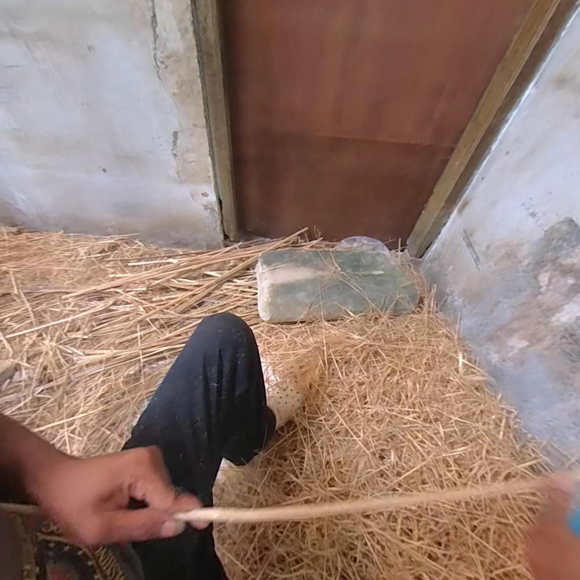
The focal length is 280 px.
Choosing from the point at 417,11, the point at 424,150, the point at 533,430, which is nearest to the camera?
the point at 533,430

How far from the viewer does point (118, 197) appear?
1135mm

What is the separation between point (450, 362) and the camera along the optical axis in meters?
0.894

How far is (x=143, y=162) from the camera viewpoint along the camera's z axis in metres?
1.010

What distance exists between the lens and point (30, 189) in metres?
1.118

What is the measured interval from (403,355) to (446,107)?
0.841 meters

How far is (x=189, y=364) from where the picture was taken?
50.2 centimetres

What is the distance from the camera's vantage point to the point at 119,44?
0.757 metres

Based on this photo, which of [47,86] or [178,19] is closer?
[178,19]

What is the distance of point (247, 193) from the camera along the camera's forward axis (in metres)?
1.257

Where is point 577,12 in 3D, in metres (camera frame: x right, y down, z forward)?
(0.688, -0.664, 0.677)

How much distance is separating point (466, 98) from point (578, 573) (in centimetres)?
114.8

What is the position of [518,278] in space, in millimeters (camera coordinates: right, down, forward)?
(619, -32, 766)

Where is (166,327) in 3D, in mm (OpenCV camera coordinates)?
(-440, 134, 1008)

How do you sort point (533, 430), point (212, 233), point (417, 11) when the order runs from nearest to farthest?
point (533, 430) → point (417, 11) → point (212, 233)

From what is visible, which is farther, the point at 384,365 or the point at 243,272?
the point at 243,272

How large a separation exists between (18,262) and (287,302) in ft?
3.642

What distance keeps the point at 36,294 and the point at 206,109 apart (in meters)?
0.903

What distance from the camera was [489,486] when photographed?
57.8cm

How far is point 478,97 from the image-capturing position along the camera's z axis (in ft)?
2.981

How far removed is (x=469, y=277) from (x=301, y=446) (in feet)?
2.537

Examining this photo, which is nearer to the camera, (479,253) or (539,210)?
(539,210)

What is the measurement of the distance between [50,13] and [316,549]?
142.0cm
